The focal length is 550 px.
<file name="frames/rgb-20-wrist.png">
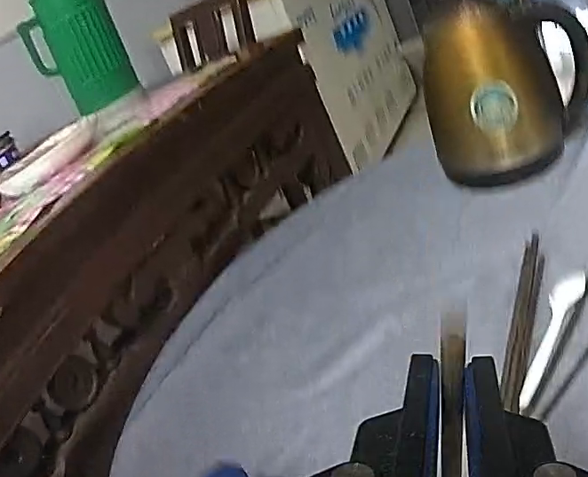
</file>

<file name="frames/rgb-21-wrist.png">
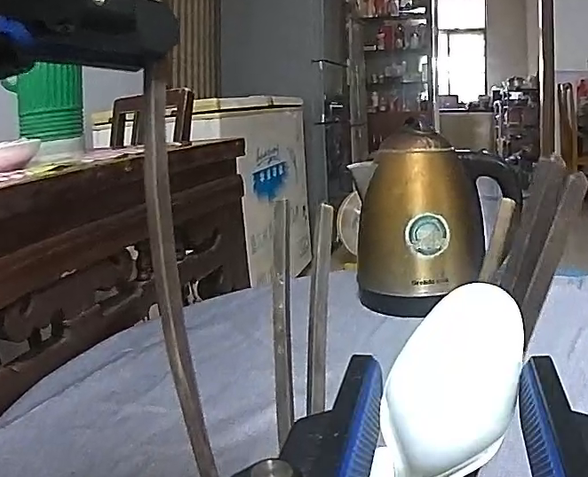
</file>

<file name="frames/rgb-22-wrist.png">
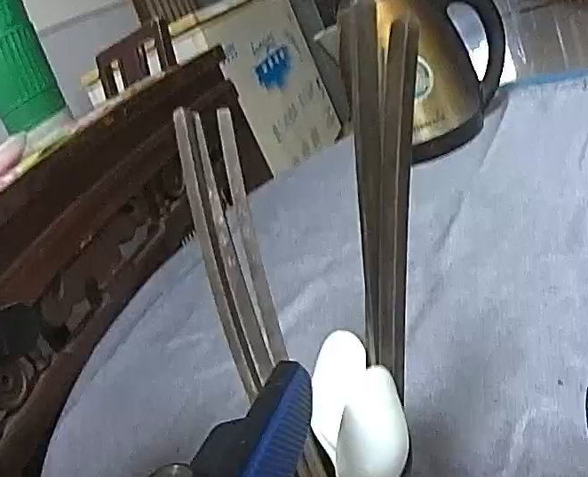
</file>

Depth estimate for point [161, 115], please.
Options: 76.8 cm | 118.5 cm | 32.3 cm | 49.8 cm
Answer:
76.8 cm
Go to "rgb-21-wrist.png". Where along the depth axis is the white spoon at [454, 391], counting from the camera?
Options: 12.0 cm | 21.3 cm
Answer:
12.0 cm
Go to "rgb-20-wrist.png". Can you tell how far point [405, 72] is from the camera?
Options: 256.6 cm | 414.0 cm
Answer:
256.6 cm
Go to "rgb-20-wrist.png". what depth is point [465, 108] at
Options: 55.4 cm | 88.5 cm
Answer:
55.4 cm
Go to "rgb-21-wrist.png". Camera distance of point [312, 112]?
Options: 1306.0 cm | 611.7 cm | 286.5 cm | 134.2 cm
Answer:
286.5 cm
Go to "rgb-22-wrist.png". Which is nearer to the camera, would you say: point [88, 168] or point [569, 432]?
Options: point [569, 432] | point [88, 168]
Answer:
point [569, 432]
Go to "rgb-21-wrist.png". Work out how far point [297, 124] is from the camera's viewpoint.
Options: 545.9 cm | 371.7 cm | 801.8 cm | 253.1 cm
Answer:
253.1 cm
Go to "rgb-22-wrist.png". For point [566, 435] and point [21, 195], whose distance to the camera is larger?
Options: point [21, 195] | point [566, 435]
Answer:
point [21, 195]
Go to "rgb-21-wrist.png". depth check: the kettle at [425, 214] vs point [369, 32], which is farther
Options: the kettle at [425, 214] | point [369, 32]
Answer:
point [369, 32]
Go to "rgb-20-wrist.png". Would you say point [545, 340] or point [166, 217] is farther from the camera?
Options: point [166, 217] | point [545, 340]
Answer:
point [166, 217]
